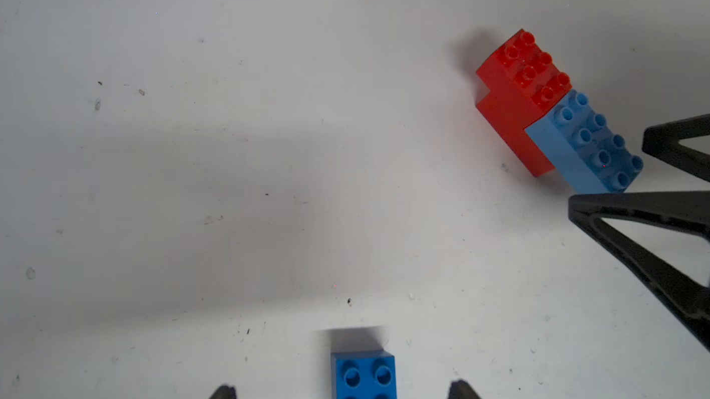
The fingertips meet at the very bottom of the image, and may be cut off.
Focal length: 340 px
Relative to the gripper's current aim, how far over and up or down is the studs-up blue brick @ [572, 136]?
1. right: 142 mm, down: 31 mm
2. left: 142 mm, up: 31 mm
3. right: 142 mm, up: 31 mm
4. left: 142 mm, down: 31 mm
Answer: 3
